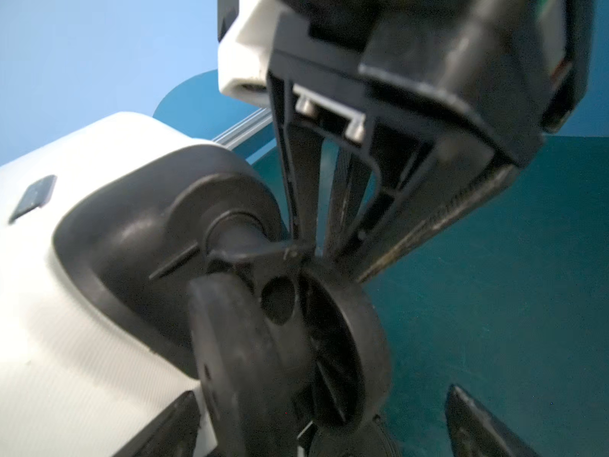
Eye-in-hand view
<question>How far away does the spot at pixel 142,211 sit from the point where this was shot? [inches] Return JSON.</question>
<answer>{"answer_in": 3.5}</answer>
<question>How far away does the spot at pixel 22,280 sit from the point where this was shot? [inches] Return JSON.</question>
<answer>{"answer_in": 3.7}</answer>
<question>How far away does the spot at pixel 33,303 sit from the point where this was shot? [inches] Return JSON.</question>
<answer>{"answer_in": 3.6}</answer>
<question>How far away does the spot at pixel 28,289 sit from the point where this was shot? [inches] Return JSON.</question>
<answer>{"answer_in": 3.7}</answer>
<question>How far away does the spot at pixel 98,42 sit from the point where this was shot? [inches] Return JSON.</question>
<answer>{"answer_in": 17.3}</answer>
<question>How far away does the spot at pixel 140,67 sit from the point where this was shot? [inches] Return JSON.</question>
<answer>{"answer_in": 18.9}</answer>
